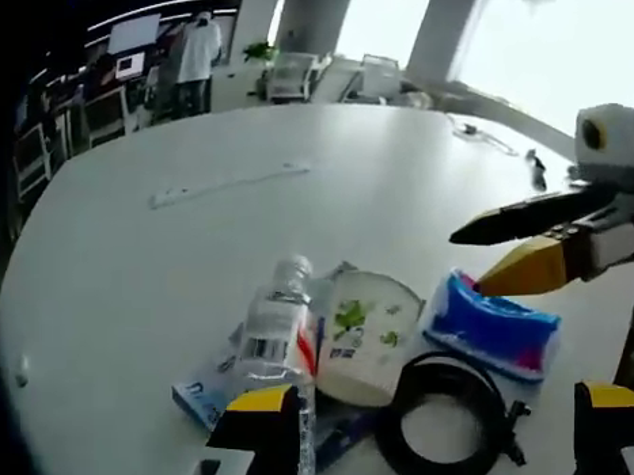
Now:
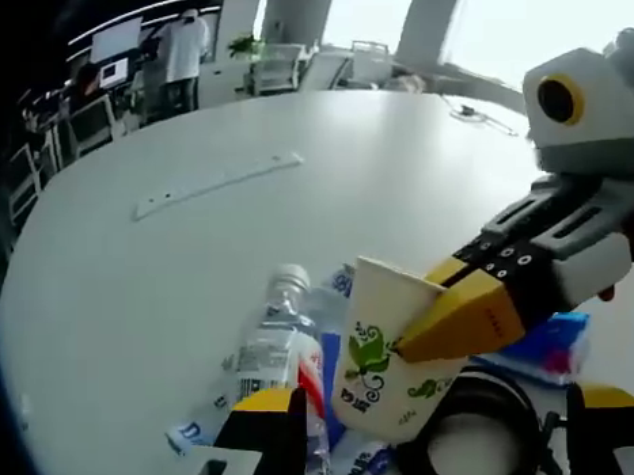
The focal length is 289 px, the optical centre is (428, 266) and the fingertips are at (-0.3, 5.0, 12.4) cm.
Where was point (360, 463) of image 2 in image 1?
[341, 428]
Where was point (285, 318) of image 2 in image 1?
[290, 295]
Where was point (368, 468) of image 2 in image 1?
[348, 433]
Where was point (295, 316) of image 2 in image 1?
[298, 294]
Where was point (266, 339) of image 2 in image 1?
[273, 309]
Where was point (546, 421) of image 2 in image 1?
[512, 409]
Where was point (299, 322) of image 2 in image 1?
[301, 299]
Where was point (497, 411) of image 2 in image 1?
[464, 395]
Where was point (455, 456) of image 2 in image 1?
[426, 432]
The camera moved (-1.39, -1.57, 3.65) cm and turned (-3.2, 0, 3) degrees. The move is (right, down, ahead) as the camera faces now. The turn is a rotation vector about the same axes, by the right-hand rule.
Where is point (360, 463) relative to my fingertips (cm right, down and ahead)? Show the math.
Match in image 1: (341, 428)
Lens distortion: too large to triangulate
Estimated depth ~ 14.9 cm
Right of the camera ~ -4.4 cm
Down from the camera ~ 12.5 cm
From the fingertips = (right, down, depth) - fingertips = (-4.4, 12.5, 14.9) - (-0.3, 5.0, 12.4) = (-4.1, 7.5, 2.5) cm
Between the fingers? no
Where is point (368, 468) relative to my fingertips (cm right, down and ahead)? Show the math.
Match in image 1: (348, 433)
Lens distortion: too large to triangulate
Estimated depth ~ 14.7 cm
Right of the camera ~ -3.8 cm
Down from the camera ~ 12.8 cm
From the fingertips = (right, down, depth) - fingertips = (-3.8, 12.8, 14.7) - (-0.3, 5.0, 12.4) = (-3.5, 7.8, 2.3) cm
Between the fingers? no
